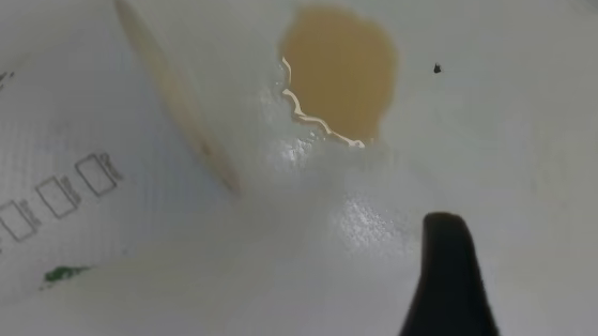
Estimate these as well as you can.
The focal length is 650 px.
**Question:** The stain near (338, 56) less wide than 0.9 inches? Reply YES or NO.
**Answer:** NO

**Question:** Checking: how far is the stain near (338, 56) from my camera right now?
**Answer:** 12 inches

